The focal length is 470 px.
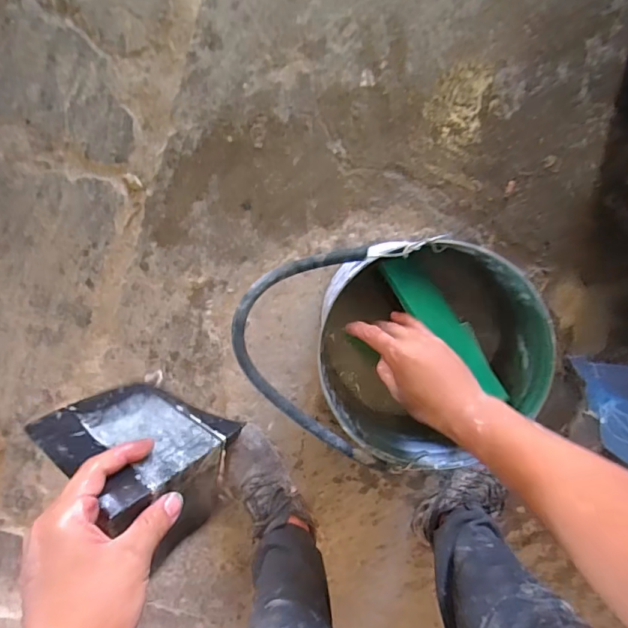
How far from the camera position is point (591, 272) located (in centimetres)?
88.6

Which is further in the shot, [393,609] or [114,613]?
[393,609]

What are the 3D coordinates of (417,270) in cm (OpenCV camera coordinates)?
(14.6, -6.1, 66.3)

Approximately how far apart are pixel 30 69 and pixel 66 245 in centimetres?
31.1

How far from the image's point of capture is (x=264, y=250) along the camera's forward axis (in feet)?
2.858

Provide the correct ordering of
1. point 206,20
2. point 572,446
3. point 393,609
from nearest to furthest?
point 572,446, point 206,20, point 393,609

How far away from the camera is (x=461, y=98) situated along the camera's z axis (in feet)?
2.664

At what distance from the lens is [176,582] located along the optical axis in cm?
98.9

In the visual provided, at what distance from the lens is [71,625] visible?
0.904 ft

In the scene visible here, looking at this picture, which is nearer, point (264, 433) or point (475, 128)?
point (475, 128)

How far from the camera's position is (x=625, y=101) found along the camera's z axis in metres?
0.792

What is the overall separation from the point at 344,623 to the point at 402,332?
902 mm

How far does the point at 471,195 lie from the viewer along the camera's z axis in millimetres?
842

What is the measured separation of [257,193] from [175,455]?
58.0 cm

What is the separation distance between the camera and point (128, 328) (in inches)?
35.47

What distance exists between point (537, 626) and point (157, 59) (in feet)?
3.314

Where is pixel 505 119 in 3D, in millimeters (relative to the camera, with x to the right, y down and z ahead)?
(336, -341, 822)

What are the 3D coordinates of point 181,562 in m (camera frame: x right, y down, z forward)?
(-0.279, 0.524, 0.988)

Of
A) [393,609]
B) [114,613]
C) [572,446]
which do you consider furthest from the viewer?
[393,609]

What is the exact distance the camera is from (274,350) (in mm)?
896

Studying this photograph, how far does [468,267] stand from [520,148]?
272mm

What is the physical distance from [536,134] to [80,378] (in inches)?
37.93
